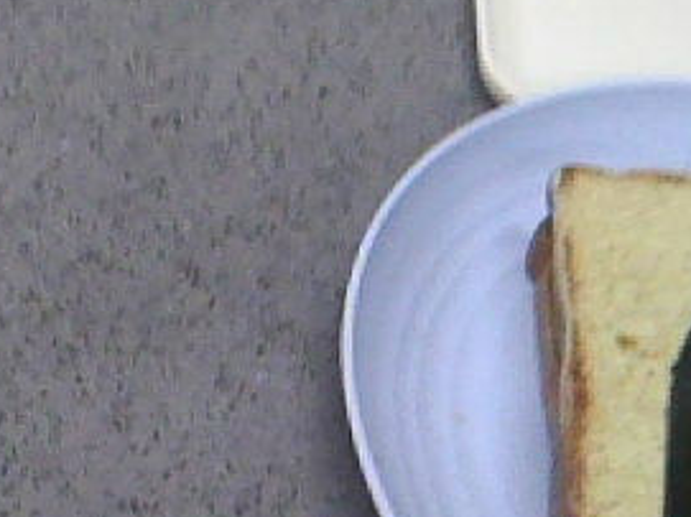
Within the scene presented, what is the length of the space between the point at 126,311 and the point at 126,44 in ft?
0.370

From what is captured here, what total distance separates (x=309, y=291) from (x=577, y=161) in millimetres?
91

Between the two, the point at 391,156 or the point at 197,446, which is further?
the point at 391,156

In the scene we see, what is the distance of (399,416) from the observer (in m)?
0.304

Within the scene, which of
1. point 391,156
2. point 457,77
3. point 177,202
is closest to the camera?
point 177,202

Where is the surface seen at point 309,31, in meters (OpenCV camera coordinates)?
(-0.012, -0.077, 0.420)

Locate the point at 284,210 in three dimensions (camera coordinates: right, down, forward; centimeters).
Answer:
(-1.8, -1.4, 36.3)

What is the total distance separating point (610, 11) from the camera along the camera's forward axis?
0.450 m

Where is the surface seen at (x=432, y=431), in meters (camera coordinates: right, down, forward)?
(0.021, 0.042, 0.310)

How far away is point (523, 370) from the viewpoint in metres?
0.332

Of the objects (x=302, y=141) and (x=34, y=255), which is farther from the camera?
(x=302, y=141)

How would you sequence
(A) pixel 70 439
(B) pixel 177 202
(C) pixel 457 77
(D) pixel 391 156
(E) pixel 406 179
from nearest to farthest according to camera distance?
(A) pixel 70 439 < (E) pixel 406 179 < (B) pixel 177 202 < (D) pixel 391 156 < (C) pixel 457 77

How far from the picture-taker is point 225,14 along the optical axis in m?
0.421

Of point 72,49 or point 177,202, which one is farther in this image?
point 72,49

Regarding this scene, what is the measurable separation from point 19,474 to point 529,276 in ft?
0.477

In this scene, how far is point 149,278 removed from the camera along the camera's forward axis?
33.9cm

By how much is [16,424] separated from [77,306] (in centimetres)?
3.9

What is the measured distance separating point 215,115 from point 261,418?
4.41 inches

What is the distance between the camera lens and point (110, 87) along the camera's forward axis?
1.274ft

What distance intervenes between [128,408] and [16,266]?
2.18 inches

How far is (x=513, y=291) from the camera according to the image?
1.140 ft

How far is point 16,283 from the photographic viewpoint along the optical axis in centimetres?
33.1

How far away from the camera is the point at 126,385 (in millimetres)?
315
